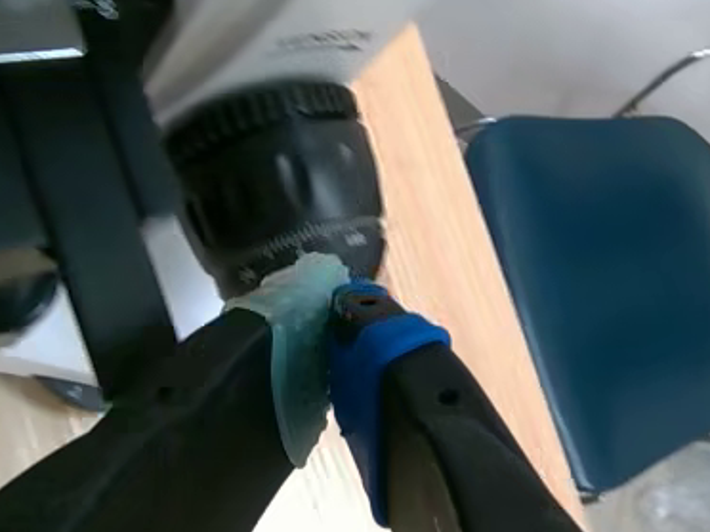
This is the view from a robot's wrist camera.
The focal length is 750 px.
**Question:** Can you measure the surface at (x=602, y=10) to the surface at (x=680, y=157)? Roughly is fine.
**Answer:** Around 0.24 m

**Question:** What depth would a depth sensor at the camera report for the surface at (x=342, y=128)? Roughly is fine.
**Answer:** Around 0.19 m

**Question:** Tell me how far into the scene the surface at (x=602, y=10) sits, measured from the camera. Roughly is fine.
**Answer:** Around 1.06 m

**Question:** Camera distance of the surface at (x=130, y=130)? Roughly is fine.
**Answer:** Around 0.13 m

